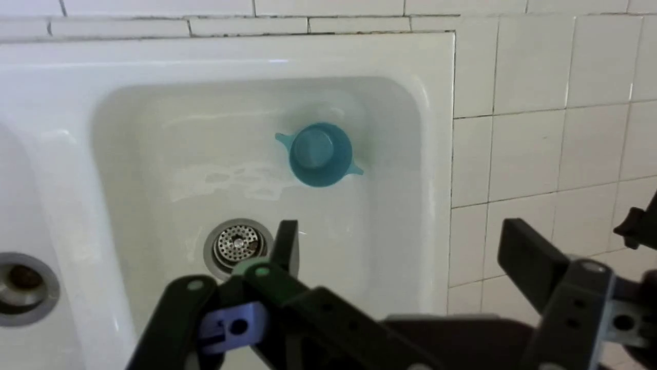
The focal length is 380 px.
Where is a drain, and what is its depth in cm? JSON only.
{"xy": [238, 240], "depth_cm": 61.7}
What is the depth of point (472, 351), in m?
0.086
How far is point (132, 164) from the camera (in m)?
0.495
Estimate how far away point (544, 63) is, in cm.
46.9
